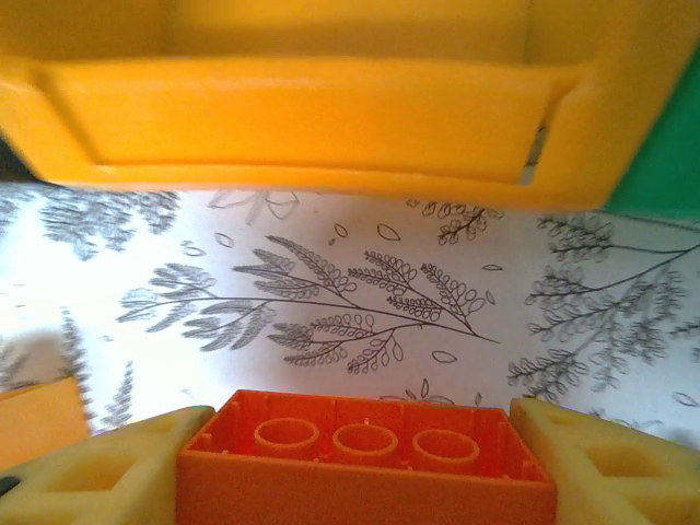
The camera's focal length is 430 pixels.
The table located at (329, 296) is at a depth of 4.7 in.
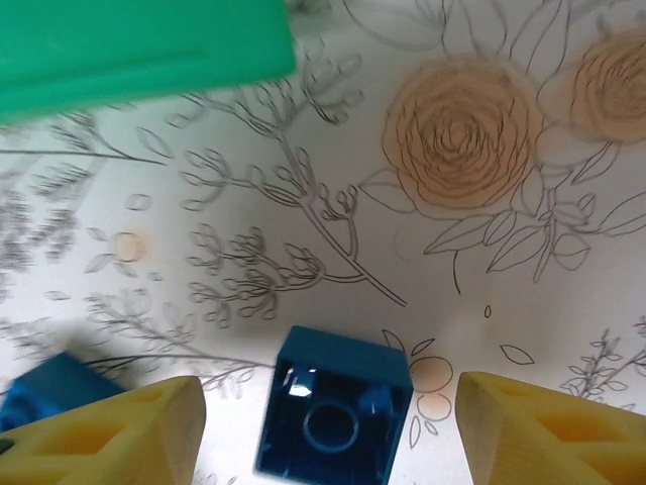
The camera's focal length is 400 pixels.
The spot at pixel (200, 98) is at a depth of 4.1 in.
